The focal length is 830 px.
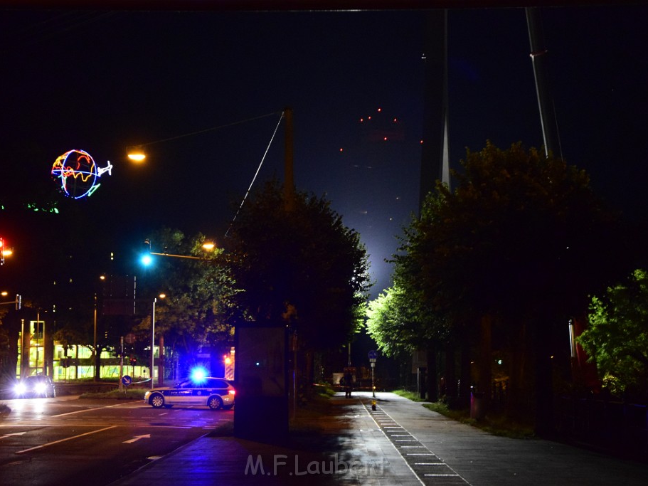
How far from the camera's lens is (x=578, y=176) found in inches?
985

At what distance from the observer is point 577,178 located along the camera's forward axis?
25.0 m

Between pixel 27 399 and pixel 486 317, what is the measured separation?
32.7 m

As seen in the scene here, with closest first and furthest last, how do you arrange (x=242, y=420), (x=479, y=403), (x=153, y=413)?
(x=242, y=420) → (x=479, y=403) → (x=153, y=413)

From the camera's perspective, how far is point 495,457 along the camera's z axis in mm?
18335

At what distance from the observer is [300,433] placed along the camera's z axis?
79.0 ft

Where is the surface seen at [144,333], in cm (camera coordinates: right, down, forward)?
(-1680, 843, 7734)

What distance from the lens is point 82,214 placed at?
2482 inches

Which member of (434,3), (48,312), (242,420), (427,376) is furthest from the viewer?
(48,312)

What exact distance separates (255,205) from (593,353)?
29.0 meters

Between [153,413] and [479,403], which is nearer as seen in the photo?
[479,403]

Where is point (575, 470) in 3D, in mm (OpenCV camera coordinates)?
(4851, 4399, 16096)

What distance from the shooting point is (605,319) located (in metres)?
46.7

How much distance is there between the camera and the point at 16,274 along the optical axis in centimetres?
5907

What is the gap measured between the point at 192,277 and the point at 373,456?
5942cm

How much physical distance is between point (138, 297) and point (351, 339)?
27587mm

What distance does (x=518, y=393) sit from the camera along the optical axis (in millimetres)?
31167

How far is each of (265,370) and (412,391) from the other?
171 feet

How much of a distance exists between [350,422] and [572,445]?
35.1 ft

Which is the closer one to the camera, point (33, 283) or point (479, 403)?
point (479, 403)

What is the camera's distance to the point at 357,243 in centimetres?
4349

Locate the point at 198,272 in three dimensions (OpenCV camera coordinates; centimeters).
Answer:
(-1162, 276, 7651)

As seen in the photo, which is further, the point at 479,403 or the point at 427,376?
the point at 427,376
